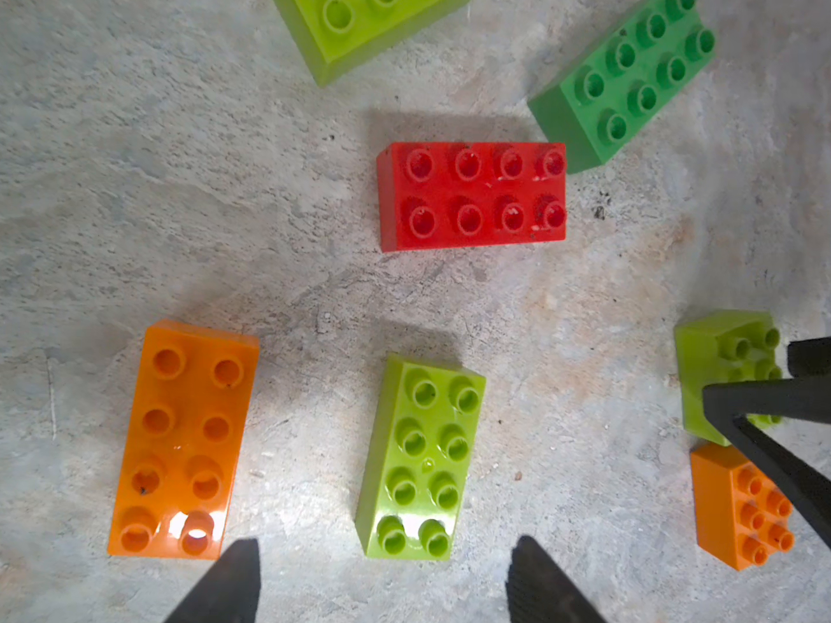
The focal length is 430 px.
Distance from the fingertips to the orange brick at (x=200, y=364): three inches.
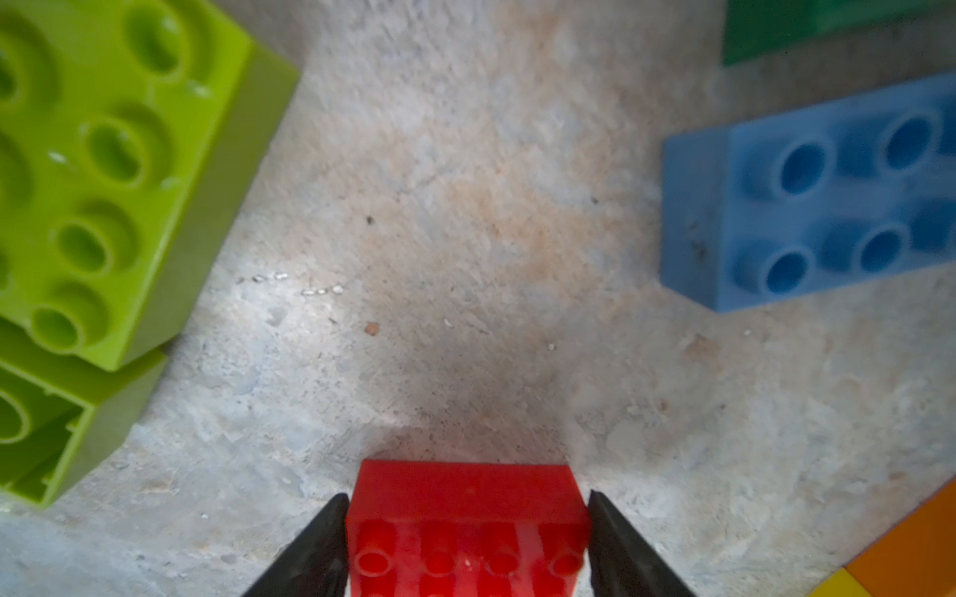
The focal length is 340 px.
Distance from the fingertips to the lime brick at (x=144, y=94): four inches.
